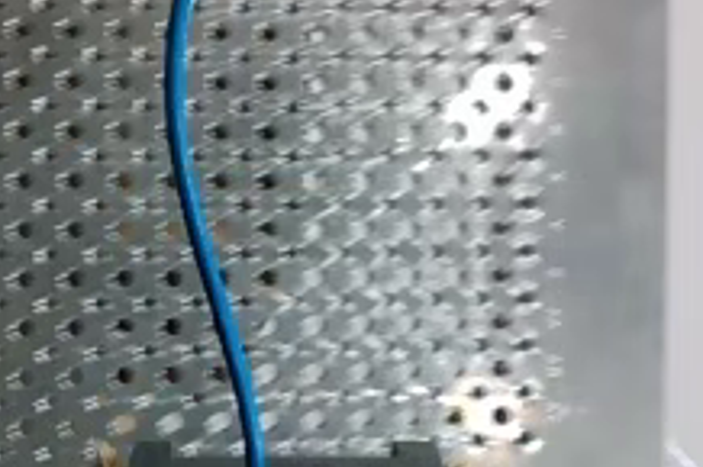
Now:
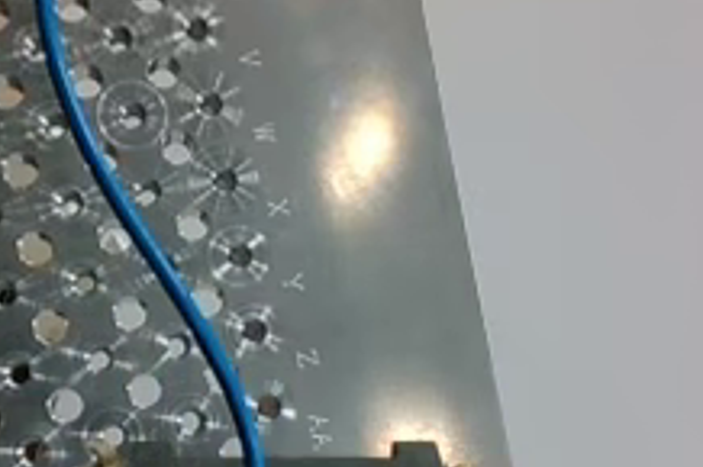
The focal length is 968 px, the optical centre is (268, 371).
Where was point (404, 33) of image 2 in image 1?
[649, 79]
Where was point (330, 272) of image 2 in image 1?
[575, 222]
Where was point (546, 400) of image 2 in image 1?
[692, 325]
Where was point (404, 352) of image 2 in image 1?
[611, 279]
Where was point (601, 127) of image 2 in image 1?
out of view
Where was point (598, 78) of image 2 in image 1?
out of view
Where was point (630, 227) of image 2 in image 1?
out of view
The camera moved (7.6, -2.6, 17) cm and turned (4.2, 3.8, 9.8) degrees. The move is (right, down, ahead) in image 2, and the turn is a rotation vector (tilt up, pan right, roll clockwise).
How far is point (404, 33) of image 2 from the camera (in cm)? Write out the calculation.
Same point in image 1: (649, 79)
Lens distortion: small
With the camera's turn undone = (649, 79) rotated by (-4.2, -3.8, -9.8) degrees = (523, 108)
Parallax in x = 523 - 404 = 119 px
Pixels from centre = 523 - 268 = 255 px
Depth = (focal length * move right - pixels from centre * move ahead) / parallax = (968 * 7.6 - 255 * 17) / 119 = (7356.8 - 4335) / 119 = 3021.8 / 119 = 25.4 cm
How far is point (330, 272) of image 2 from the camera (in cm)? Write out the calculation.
Same point in image 1: (575, 222)
Lens distortion: small
With the camera's turn undone = (575, 222) rotated by (-4.2, -3.8, -9.8) degrees = (480, 252)
Parallax in x = 480 - 330 = 150 px
Pixels from centre = 480 - 268 = 212 px
Depth = (focal length * move right - pixels from centre * move ahead) / parallax = (968 * 7.6 - 212 * 17) / 150 = (7356.8 - 3604) / 150 = 3752.8 / 150 = 25.0 cm
